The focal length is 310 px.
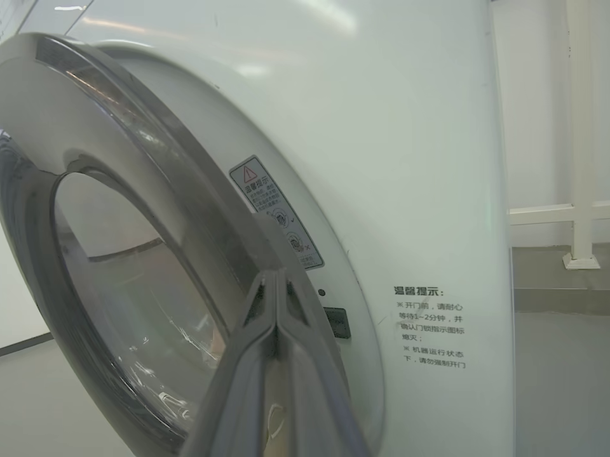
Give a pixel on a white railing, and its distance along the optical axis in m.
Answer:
(577, 209), 0.765 m

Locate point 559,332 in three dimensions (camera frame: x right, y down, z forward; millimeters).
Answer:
(557, 230, 732)

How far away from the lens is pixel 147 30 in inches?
5.98

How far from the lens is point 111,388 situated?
0.375 meters

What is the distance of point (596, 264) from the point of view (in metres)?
0.759

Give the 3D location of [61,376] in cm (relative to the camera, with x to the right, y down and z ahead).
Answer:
(-87.0, 53.7, 99.7)

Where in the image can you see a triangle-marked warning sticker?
(276, 212)

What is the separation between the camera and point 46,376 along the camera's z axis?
40.26 inches

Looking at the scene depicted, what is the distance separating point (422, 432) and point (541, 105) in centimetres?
88.3

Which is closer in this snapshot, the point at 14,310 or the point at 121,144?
the point at 121,144

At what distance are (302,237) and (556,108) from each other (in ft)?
2.894

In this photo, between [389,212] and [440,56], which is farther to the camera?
[389,212]

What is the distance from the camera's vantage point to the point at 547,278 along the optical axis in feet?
2.615

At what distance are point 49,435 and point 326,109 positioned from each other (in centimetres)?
110.9

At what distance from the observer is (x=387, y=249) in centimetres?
13.3

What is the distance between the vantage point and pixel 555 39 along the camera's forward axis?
0.729m

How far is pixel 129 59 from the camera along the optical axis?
16.5 centimetres

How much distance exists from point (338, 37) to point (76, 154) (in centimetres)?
15.0

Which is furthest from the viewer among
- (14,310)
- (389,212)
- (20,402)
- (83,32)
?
(14,310)
